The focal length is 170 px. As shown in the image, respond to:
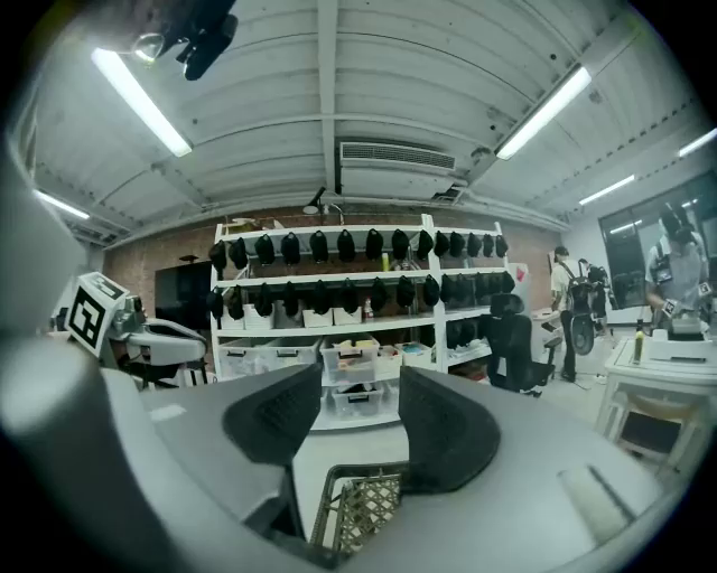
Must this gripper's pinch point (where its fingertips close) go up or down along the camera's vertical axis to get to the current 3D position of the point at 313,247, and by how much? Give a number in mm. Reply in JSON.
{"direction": "up", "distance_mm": 339}

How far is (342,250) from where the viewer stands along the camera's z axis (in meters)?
1.333

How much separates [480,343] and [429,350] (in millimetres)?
726

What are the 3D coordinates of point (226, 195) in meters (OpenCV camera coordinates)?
(-2.040, -1.339, 1.970)

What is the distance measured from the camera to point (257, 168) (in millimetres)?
1649

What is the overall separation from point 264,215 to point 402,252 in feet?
6.145

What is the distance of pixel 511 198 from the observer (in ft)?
7.674

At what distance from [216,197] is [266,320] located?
229.7cm

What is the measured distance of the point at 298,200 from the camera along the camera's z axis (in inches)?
77.53

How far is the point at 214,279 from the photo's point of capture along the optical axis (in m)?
1.211

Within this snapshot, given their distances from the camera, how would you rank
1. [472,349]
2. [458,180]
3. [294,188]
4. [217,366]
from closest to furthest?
[217,366] → [472,349] → [458,180] → [294,188]

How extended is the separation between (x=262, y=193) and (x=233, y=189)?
17.12 inches

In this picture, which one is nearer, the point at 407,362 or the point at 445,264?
the point at 407,362

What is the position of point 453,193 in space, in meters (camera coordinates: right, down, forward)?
(1.272, -1.274, 2.033)

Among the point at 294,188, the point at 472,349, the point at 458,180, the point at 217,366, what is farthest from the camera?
the point at 294,188

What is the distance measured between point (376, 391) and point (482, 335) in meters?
1.089

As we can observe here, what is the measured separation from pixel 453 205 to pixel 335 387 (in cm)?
273.0

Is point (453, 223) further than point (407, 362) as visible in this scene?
Yes

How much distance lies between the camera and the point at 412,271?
1405mm

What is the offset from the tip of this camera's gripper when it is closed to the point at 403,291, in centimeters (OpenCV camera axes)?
(33.6, 0.7, 120.3)

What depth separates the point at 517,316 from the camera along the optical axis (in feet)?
3.170

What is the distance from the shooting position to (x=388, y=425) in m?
1.330

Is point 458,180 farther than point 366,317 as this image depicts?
Yes

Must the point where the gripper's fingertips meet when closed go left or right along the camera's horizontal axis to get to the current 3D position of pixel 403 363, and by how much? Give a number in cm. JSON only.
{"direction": "right", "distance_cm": 36.0}

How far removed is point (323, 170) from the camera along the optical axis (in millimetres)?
1893

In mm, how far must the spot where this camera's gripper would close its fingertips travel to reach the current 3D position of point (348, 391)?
1593

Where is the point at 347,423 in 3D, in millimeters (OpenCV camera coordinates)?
(-124, 1204, 1207)
